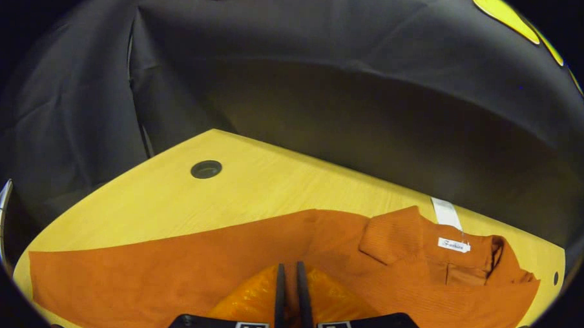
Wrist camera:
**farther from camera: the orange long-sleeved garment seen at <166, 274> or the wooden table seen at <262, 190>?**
The wooden table is the more distant one.

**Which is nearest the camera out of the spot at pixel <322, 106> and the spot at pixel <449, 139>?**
The spot at pixel <449, 139> is closer to the camera.

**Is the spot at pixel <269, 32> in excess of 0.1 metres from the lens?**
Yep.

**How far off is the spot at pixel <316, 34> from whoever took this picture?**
About 0.212 metres from the camera.

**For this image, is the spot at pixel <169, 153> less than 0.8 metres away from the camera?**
Yep.

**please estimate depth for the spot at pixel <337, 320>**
Depth: 0.068 metres.

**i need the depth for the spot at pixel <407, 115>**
0.224 metres from the camera.

